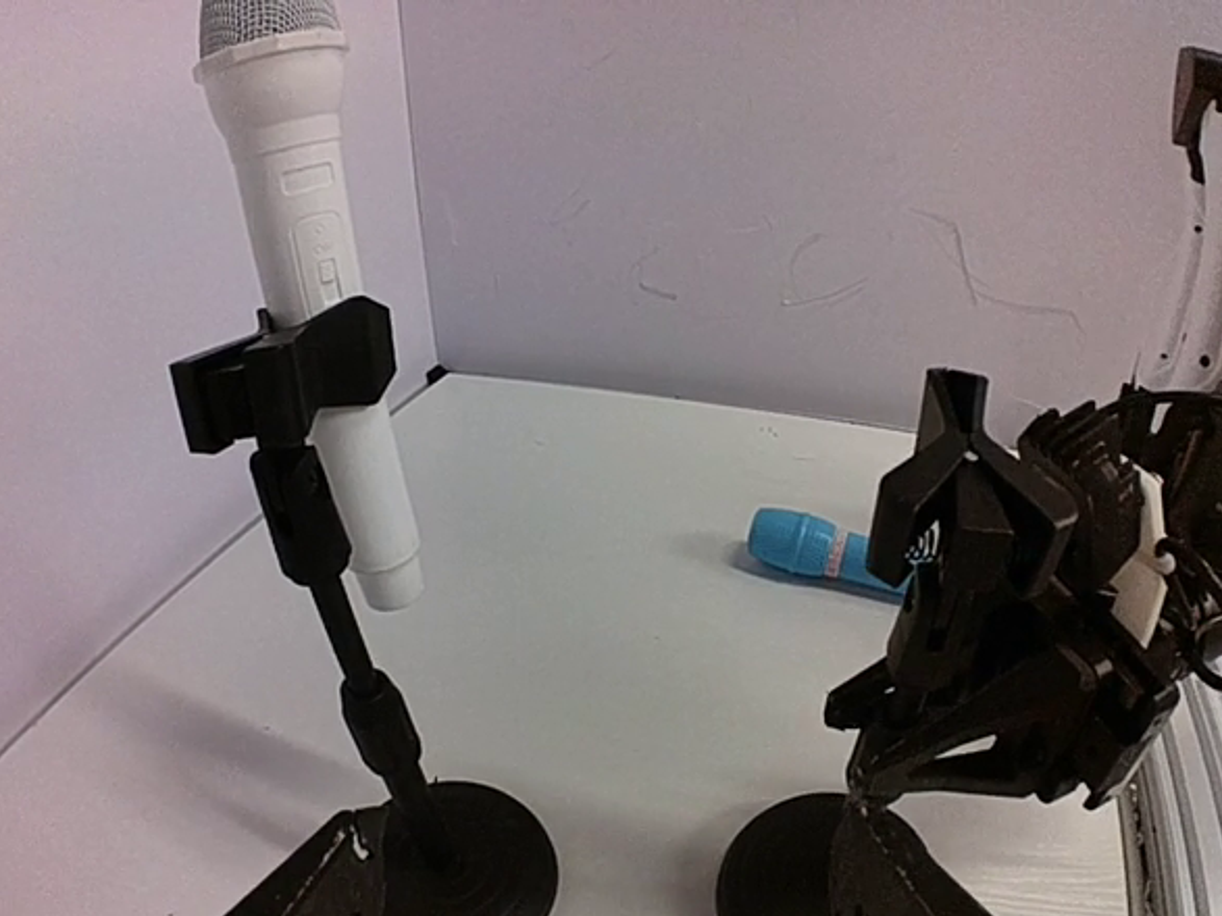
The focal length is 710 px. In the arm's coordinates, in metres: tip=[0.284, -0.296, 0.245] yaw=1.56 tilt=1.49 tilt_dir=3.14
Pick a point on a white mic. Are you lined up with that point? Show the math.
White mic: pixel (275, 53)
Spot straight below the gripper: below the image
Error right in the image ~ -0.088 m
Error up in the image ~ 0.143 m
Image right, in the arm's axes = (cos(yaw), sin(yaw)) = (cos(1.56), sin(1.56)) = (0.011, 1.000)
Image up, in the arm's axes = (-sin(yaw), cos(yaw)) = (-1.000, 0.011)
Move = error right * image right + error up * image up = -0.088 * (0.011, 1.000) + 0.143 * (-1.000, 0.011) = (-0.144, -0.086) m
New position = tip + move = (0.284, -0.296) + (-0.144, -0.086) = (0.140, -0.382) m
Distance to move = sqrt((-0.144)**2 + (-0.086)**2) = 0.168 m
Lined up (within 0.02 m)? 0.168 >= 0.02, so no
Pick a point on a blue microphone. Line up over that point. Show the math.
Blue microphone: pixel (792, 542)
Spot straight below the gripper: below the image
Error right in the image ~ 0.117 m
Error up in the image ~ 0.354 m
Image right, in the arm's axes = (cos(yaw), sin(yaw)) = (cos(1.56), sin(1.56)) = (0.011, 1.000)
Image up, in the arm's axes = (-sin(yaw), cos(yaw)) = (-1.000, 0.011)
Move = error right * image right + error up * image up = 0.117 * (0.011, 1.000) + 0.354 * (-1.000, 0.011) = (-0.353, 0.121) m
New position = tip + move = (0.284, -0.296) + (-0.353, 0.121) = (-0.069, -0.175) m
Distance to move = sqrt((-0.353)**2 + 0.121**2) = 0.373 m
Lined up before the move (within 0.02 m)? 0.373 >= 0.02, so no
